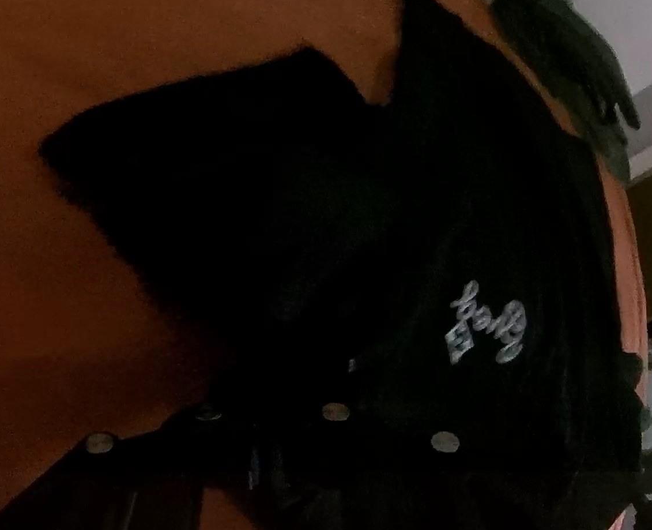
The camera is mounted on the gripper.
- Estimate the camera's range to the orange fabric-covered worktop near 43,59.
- around 102 mm
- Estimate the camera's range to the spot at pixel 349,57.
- around 201 mm
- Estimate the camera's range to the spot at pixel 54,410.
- around 79 mm
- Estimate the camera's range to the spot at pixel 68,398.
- around 83 mm
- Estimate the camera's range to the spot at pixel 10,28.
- around 93 mm
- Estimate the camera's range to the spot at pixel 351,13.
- around 227 mm
